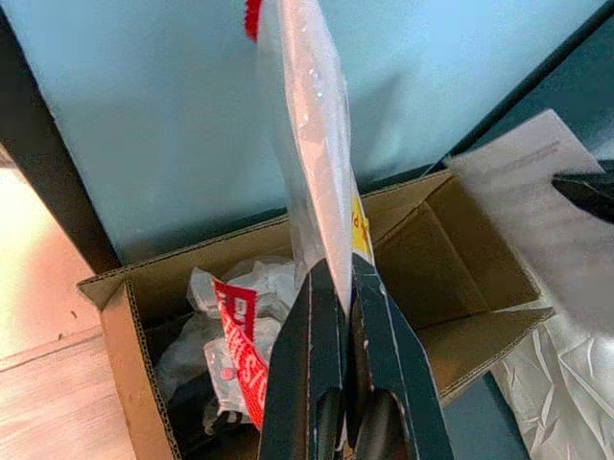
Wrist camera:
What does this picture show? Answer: A dark gripper holds a clear plastic package above an open cardboard box that has more plastic-wrapped items inside.
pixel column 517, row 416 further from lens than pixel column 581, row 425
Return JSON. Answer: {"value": true}
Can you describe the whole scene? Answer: A dark two-fingered gripper is pinching a clear plastic package over an open brown cardboard box on a light blue surface. Inside the box are crumpled clear plastic packaging and something red with white lettering. At the right, another dark tip is next to a blurry whitish flat item, and a pale wooden-looking floor is visible at the left.
